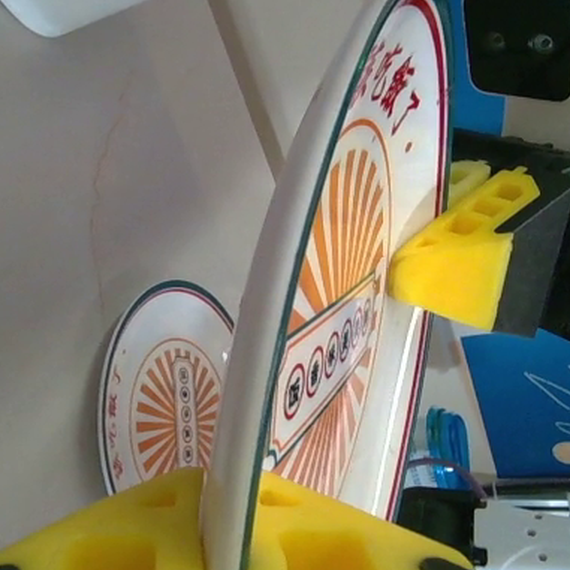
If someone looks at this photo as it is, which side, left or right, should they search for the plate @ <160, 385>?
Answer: Left.
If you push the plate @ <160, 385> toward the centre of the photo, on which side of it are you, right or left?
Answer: Left.
